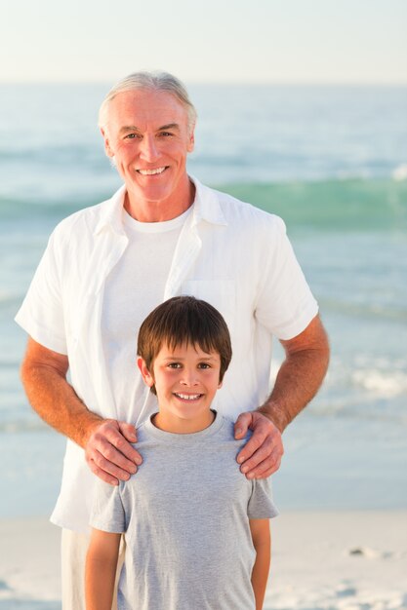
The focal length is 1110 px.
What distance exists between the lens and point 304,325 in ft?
10.6

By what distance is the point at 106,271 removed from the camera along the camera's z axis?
3113mm

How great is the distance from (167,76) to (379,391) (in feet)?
18.4

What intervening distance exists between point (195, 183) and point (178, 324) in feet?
2.00

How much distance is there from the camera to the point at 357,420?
7.61 meters

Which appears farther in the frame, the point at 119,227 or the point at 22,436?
the point at 22,436

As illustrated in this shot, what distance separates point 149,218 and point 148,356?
1.63ft

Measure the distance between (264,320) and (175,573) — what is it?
803mm

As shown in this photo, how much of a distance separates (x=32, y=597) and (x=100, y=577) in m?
2.25

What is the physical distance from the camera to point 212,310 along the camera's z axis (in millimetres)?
2830

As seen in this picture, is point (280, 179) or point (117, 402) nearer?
point (117, 402)

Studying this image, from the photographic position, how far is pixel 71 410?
10.3 ft

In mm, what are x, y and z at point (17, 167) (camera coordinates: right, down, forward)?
(-4199, -3111, 24953)

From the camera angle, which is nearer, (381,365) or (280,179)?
(381,365)

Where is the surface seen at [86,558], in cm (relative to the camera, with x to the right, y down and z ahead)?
(-31, 67, 291)

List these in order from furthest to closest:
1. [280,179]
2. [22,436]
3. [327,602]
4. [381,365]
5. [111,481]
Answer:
[280,179]
[381,365]
[22,436]
[327,602]
[111,481]

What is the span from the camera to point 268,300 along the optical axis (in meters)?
3.15

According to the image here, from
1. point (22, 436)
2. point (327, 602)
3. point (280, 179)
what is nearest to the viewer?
point (327, 602)

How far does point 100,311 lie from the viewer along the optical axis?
10.2 ft

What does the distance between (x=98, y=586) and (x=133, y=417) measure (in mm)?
477

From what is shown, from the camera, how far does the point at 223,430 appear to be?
2.87 meters

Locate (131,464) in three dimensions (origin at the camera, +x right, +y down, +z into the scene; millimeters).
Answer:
(-183, 404, 2803)

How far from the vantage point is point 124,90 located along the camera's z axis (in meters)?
3.07
